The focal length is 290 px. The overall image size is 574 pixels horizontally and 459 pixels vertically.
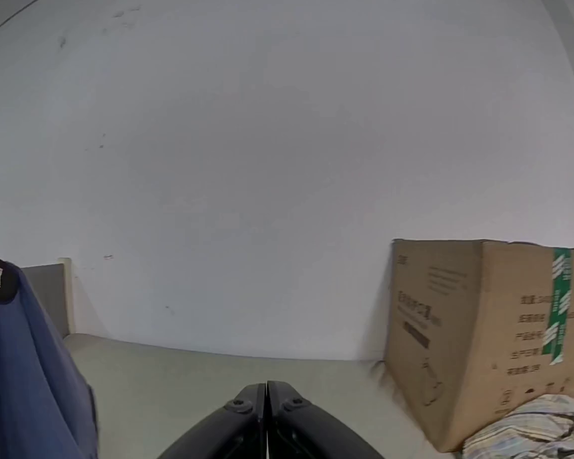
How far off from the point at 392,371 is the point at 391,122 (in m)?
0.989

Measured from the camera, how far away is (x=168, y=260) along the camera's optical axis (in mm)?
1137

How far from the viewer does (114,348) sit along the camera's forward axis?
3.254 feet

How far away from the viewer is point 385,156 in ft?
3.628

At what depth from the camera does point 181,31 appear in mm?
1186

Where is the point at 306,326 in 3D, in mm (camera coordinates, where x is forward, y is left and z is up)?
(1097, -82, -387)

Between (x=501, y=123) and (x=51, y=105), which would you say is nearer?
(x=501, y=123)

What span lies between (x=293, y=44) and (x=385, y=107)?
0.500m

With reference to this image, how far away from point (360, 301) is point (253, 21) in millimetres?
1384

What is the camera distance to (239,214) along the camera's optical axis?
3.703 feet

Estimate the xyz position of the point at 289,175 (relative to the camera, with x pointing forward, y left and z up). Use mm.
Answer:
(1124, -12, 216)

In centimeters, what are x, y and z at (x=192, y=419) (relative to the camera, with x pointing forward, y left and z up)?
(59.6, 24.1, -48.4)

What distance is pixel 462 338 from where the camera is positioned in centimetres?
51.3

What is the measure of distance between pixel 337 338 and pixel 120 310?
0.993 metres

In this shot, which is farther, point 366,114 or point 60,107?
point 60,107

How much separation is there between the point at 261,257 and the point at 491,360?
2.840 ft

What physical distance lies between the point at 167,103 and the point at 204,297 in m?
0.900

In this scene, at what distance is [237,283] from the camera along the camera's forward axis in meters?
1.118

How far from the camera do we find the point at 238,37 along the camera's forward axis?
1.165 meters

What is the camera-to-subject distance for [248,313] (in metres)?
1.110
